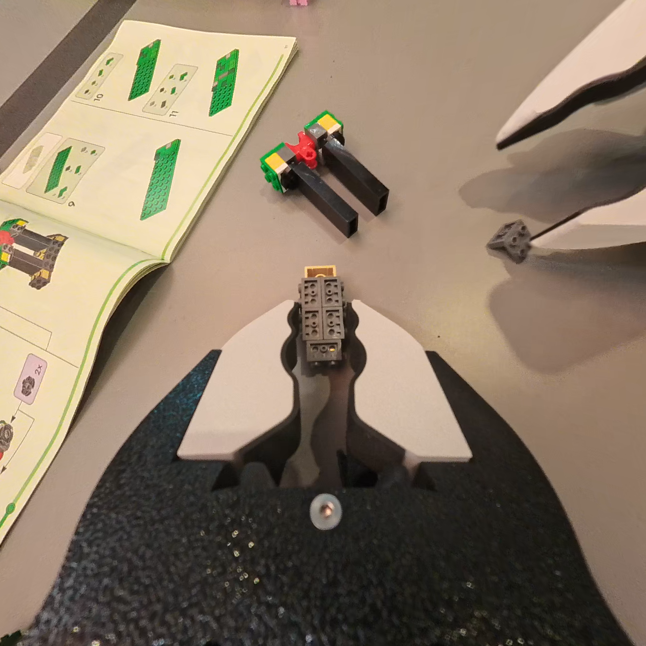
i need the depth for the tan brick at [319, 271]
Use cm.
Maybe 14.1 centimetres.
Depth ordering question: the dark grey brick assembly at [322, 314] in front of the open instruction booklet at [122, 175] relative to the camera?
Yes
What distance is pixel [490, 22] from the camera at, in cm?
It's 19.3 centimetres away.
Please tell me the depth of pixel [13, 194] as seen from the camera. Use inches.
About 8.0 inches.
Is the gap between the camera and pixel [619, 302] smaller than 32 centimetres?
Yes
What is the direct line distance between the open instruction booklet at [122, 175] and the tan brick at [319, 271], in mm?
The distance is about 172 millimetres.
